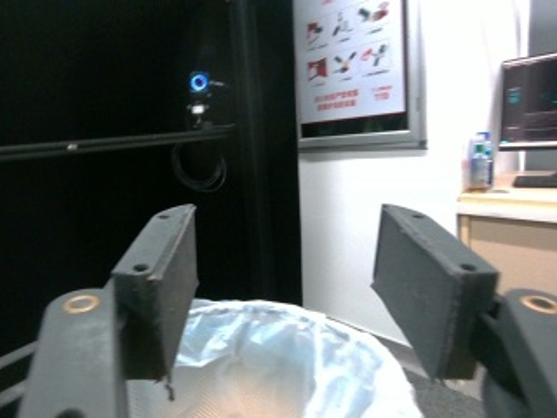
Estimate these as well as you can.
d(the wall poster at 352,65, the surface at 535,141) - 0.77 meters
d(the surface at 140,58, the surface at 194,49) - 0.23 meters
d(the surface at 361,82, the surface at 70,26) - 1.04 meters
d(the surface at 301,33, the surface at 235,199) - 0.76 meters
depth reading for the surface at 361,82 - 1.50 meters
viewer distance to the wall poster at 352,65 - 1.51 meters
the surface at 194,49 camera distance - 1.44 meters
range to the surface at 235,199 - 1.63 meters
